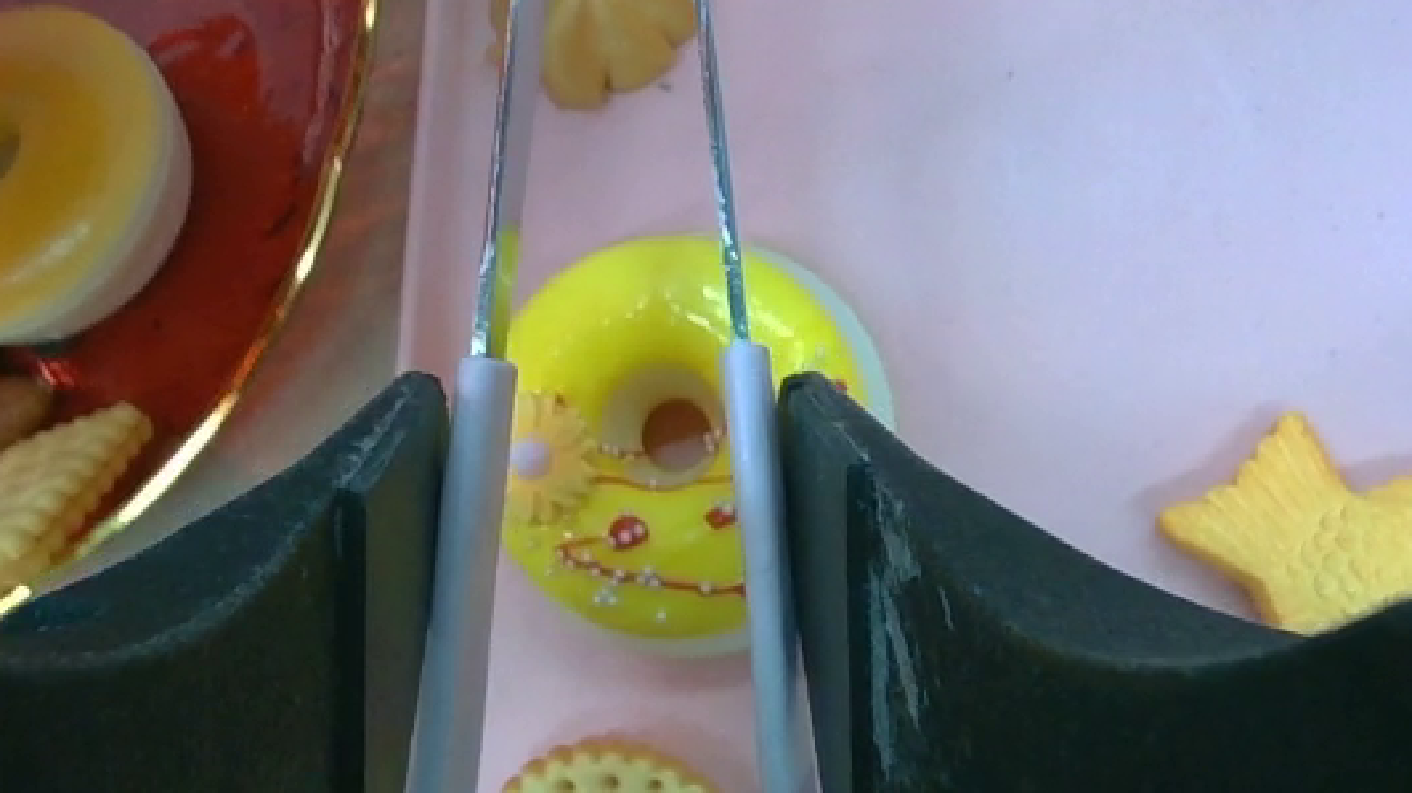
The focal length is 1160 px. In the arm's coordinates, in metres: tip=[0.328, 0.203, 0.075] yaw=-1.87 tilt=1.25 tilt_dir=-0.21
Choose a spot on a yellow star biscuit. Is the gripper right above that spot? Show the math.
Yellow star biscuit: at (1373, 529)
Where the gripper would land: (677, 453)
Offset right in the picture: about 0.100 m
Offset up in the picture: about -0.015 m
Picture right, in the arm's axes = (cos(yaw), sin(yaw)) = (cos(-1.87), sin(-1.87)) = (-0.295, -0.956)
Picture up, in the arm's axes = (-sin(yaw), cos(yaw)) = (0.956, -0.295)
Move = offset right * picture right + offset up * picture up = 0.100 * (-0.295, -0.956) + (-0.015) * (0.956, -0.295) = (-0.044, -0.091) m
New position = tip + move = (0.328, 0.203) + (-0.044, -0.091) = (0.284, 0.112) m
Length of the move = sqrt((-0.044)^2 + (-0.091)^2) = 0.101 m
Lined up (within 0.02 m)? 0.101 >= 0.02, so no
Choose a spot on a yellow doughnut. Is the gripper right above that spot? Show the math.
Yellow doughnut: at (643, 502)
Where the gripper would land: (677, 453)
Offset right in the picture: about -0.003 m
Offset up in the picture: about -0.009 m
Picture right, in the arm's axes = (cos(yaw), sin(yaw)) = (cos(-1.87), sin(-1.87)) = (-0.295, -0.956)
Picture up, in the arm's axes = (-sin(yaw), cos(yaw)) = (0.956, -0.295)
Move = offset right * picture right + offset up * picture up = -0.003 * (-0.295, -0.956) + (-0.009) * (0.956, -0.295) = (-0.008, 0.006) m
New position = tip + move = (0.328, 0.203) + (-0.008, 0.006) = (0.320, 0.209) m
Length of the move = sqrt((-0.008)^2 + 0.006^2) = 0.010 m
Lined up (within 0.02 m)? 0.010 < 0.02, so yes
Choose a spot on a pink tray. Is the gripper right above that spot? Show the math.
Pink tray: at (1070, 157)
Where the gripper would land: (677, 453)
Offset right in the picture: about 0.067 m
Offset up in the picture: about 0.052 m
Picture right, in the arm's axes = (cos(yaw), sin(yaw)) = (cos(-1.87), sin(-1.87)) = (-0.295, -0.956)
Picture up, in the arm's axes = (-sin(yaw), cos(yaw)) = (0.956, -0.295)
Move = offset right * picture right + offset up * picture up = 0.067 * (-0.295, -0.956) + 0.052 * (0.956, -0.295) = (0.030, -0.079) m
New position = tip + move = (0.328, 0.203) + (0.030, -0.079) = (0.358, 0.124) m
Length of the move = sqrt(0.030^2 + (-0.079)^2) = 0.085 m
Lined up (within 0.02 m)? 0.085 >= 0.02, so no
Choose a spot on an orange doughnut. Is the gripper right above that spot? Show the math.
Orange doughnut: at (9, 171)
Where the gripper would land: (677, 453)
Offset right in the picture: about -0.119 m
Offset up in the picture: about 0.053 m
Picture right, in the arm's axes = (cos(yaw), sin(yaw)) = (cos(-1.87), sin(-1.87)) = (-0.295, -0.956)
Picture up, in the arm's axes = (-sin(yaw), cos(yaw)) = (0.956, -0.295)
Move = offset right * picture right + offset up * picture up = -0.119 * (-0.295, -0.956) + 0.053 * (0.956, -0.295) = (0.086, 0.098) m
New position = tip + move = (0.328, 0.203) + (0.086, 0.098) = (0.414, 0.301) m
Length of the move = sqrt(0.086^2 + 0.098^2) = 0.130 m
Lined up (within 0.02 m)? 0.130 >= 0.02, so no
